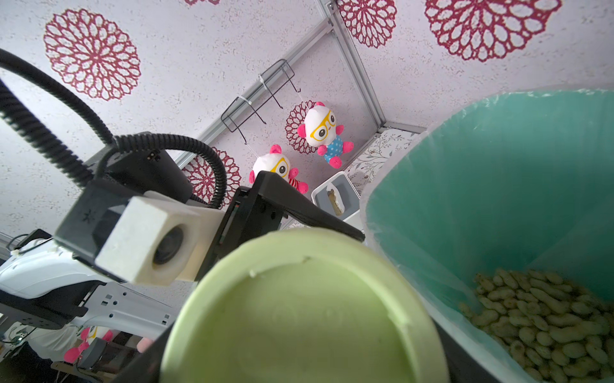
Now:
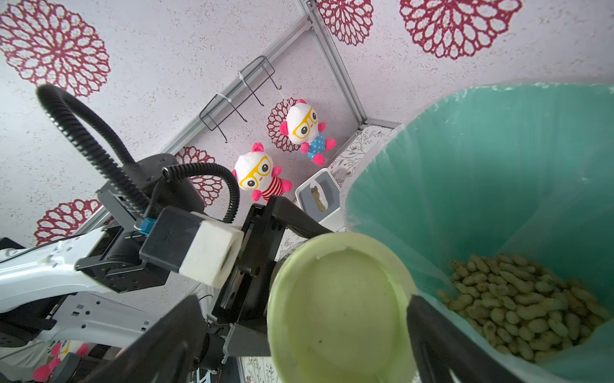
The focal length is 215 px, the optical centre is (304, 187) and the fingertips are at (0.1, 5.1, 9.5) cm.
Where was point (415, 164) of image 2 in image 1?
[440, 172]
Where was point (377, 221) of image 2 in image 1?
[398, 229]
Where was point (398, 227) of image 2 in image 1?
[420, 236]
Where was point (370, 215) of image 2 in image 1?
[391, 223]
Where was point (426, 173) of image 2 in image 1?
[451, 181]
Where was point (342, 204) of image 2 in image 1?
[363, 210]
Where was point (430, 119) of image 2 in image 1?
[457, 125]
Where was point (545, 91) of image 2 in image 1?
[589, 97]
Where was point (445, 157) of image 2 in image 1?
[473, 165]
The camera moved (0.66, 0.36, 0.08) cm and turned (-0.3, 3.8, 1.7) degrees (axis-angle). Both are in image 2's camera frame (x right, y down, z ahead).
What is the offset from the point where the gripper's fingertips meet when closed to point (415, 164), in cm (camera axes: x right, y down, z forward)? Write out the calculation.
Same point in image 1: (440, 172)
Lens distortion: small
Without the rotation = (440, 172) rotated by (0.3, -3.8, -1.7) degrees = (420, 168)
Disparity in x = 420 - 415 = 5 px, too small to triangulate
Depth ~ 27.3 cm
Right of the camera ~ 14.2 cm
Down from the camera ~ -2.7 cm
Offset = (right, down, depth) - fingertips = (14.2, -2.7, 27.3) - (0.1, 5.1, 9.5) = (14.1, -7.8, 17.8) cm
Between the fingers? no
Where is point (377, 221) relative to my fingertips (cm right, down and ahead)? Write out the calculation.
Same point in image 1: (398, 229)
Lens distortion: small
Without the rotation = (398, 229) rotated by (0.3, -3.8, -1.7) degrees = (383, 224)
Disparity in x = 383 - 377 = 6 px, too small to triangulate
Depth ~ 26.1 cm
Right of the camera ~ 8.9 cm
Down from the camera ~ 3.8 cm
Offset = (right, down, depth) - fingertips = (8.9, 3.8, 26.1) - (0.1, 5.1, 9.5) = (8.8, -1.3, 16.6) cm
Between the fingers? no
